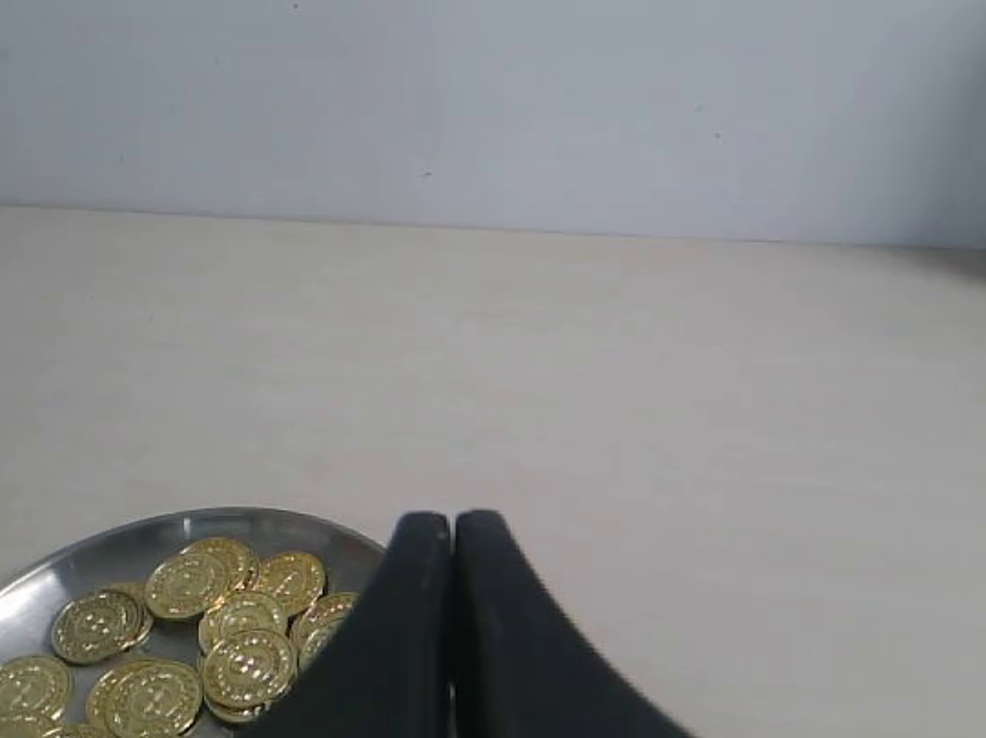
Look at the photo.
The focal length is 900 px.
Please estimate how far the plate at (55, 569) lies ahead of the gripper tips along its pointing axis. 8.7 inches
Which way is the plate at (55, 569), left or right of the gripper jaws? left
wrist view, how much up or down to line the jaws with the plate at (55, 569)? down 6.1 inches
